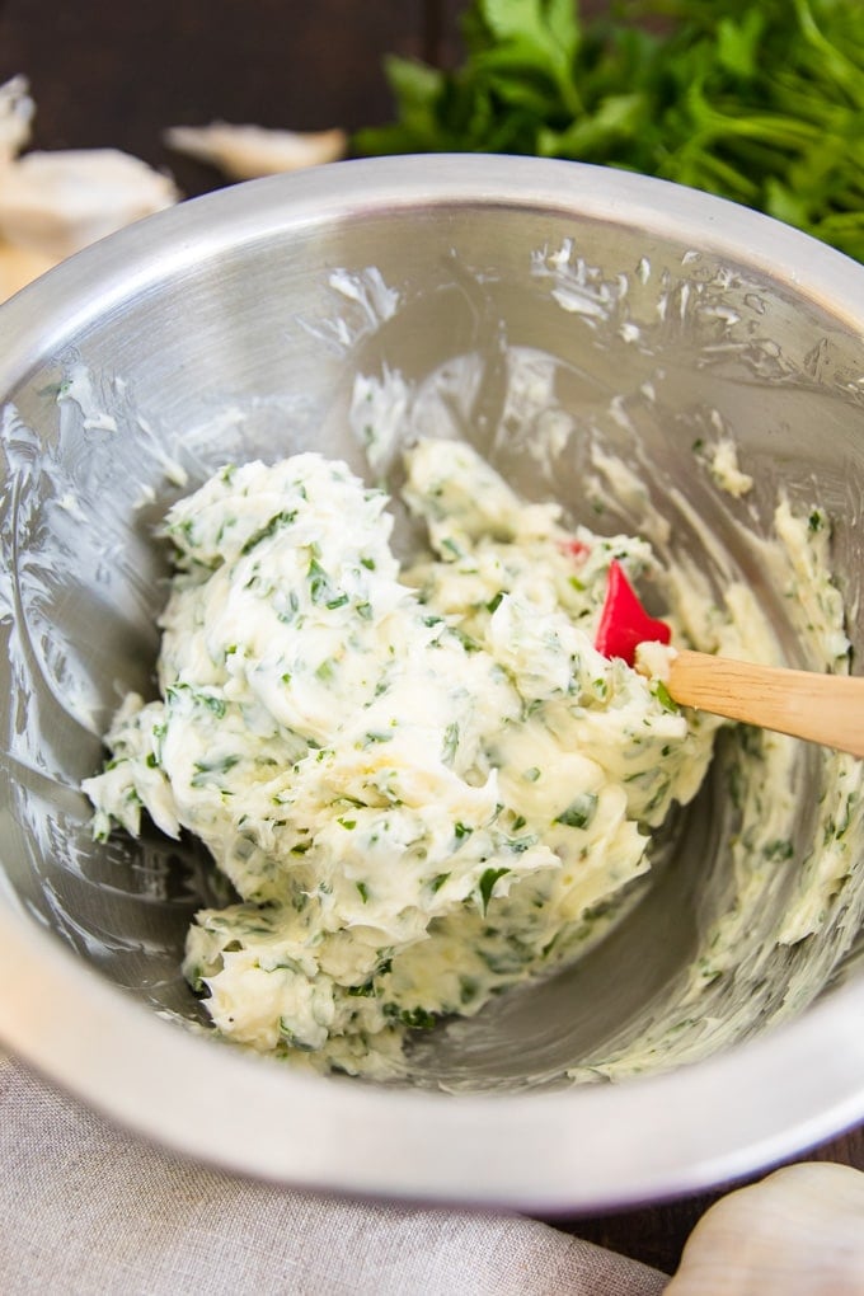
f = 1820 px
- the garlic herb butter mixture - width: 3.3 in
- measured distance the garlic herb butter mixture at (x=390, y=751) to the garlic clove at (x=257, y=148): 5.7 in
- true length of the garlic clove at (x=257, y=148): 1.3 in
